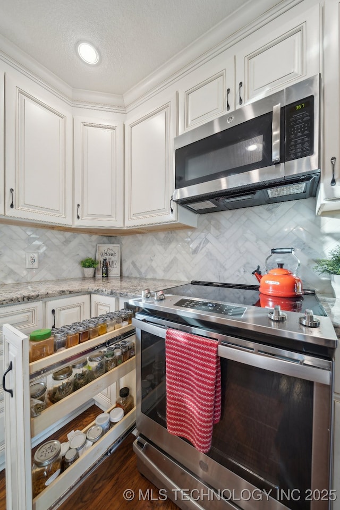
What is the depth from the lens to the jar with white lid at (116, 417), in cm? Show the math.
Edges: (114, 407), (114, 424)
True size across the line of sight: about 8.4 cm
Size in pixels = 424 - 407 = 17 px
Focal length: about 200 px
Distance from the camera = focal length * true size / size in pixels = 200 * 8.4 / 17 = 98.8 cm
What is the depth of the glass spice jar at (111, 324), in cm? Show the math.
Edges: (110, 313), (111, 331)
True size across the line of sight: about 8.7 cm
Size in pixels = sqrt((111 - 110)^2 + (331 - 313)^2) = 18 px
Distance from the camera = focal length * true size / size in pixels = 200 * 8.7 / 18 = 96.7 cm
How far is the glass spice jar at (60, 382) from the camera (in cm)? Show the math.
Edges: (71, 366), (52, 403)
True size across the line of sight: about 15.8 cm
Size in pixels = sqrt((71 - 52)^2 + (403 - 366)^2) = 42 px
Distance from the camera = focal length * true size / size in pixels = 200 * 15.8 / 42 = 75.2 cm
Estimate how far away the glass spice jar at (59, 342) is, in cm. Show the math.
Edges: (58, 329), (60, 350)
True size across the line of sight: about 7.8 cm
Size in pixels = sqrt((60 - 58)^2 + (350 - 329)^2) = 21 px
Distance from the camera = focal length * true size / size in pixels = 200 * 7.8 / 21 = 74.3 cm
